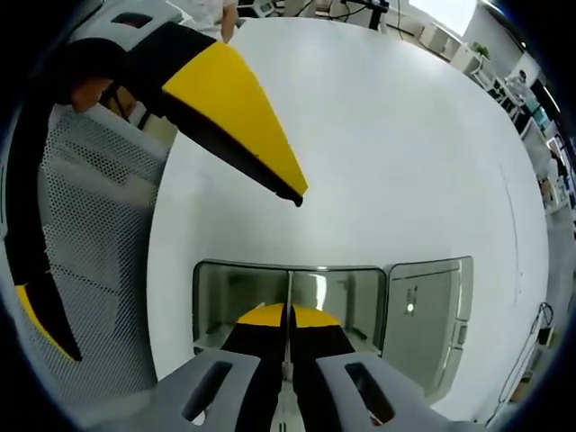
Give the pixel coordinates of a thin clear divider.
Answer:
[290,297]

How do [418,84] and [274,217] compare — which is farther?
[418,84]

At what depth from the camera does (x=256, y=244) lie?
152 mm

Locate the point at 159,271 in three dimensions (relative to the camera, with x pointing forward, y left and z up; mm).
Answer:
(144, 120, -48)

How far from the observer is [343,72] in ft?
0.701

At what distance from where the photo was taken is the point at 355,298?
0.138 meters

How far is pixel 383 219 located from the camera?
15.8 cm

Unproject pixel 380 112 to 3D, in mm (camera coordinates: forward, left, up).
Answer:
(192, -116, 137)

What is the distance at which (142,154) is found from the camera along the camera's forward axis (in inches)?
5.94

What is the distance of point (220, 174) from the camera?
16.7 cm

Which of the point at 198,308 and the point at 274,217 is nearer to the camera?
the point at 198,308

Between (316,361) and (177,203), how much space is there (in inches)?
6.73

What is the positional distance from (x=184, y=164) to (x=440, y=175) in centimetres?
29.3

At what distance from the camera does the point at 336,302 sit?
13.9 centimetres

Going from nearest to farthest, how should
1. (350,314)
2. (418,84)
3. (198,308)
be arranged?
(198,308) → (350,314) → (418,84)

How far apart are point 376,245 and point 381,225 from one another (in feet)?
0.062

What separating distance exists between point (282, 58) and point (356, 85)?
0.129m

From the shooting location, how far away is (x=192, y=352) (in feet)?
0.413
